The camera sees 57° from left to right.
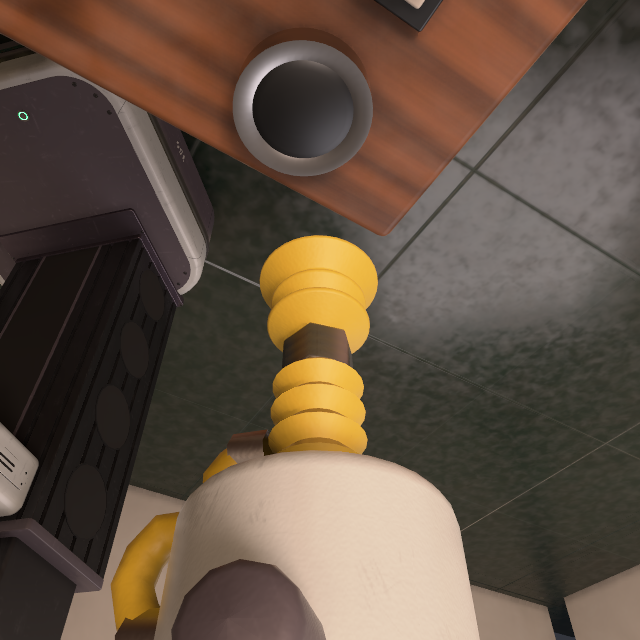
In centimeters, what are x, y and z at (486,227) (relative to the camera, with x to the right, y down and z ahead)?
(43.7, -24.3, 154.5)

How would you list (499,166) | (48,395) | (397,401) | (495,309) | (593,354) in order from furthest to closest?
(397,401) → (593,354) → (495,309) → (499,166) → (48,395)

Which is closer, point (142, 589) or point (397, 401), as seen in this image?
point (142, 589)

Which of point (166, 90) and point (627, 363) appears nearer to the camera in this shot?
point (166, 90)

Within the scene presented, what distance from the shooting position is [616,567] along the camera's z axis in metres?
2.952

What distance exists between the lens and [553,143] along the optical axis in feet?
4.532

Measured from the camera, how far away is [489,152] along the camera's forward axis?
4.586ft

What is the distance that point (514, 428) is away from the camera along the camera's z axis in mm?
2152

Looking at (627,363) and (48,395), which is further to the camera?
(627,363)

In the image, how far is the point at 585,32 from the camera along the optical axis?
1.212 m

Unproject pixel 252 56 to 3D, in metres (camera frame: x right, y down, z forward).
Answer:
(-0.051, -0.197, 0.441)

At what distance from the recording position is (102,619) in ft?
6.768

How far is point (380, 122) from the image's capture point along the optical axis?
51.1cm

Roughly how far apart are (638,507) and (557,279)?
145.5 centimetres

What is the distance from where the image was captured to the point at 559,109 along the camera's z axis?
1325 millimetres

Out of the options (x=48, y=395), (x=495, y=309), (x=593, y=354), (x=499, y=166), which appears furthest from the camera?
(x=593, y=354)

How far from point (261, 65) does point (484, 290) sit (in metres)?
1.364

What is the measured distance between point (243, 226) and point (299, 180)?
3.341 feet

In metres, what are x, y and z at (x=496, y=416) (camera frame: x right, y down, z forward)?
(0.631, 0.345, 2.103)

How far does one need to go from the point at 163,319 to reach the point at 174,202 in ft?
0.844

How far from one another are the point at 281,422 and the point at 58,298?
117.3 centimetres

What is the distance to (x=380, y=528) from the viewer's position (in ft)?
0.214

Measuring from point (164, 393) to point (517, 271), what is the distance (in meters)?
1.214
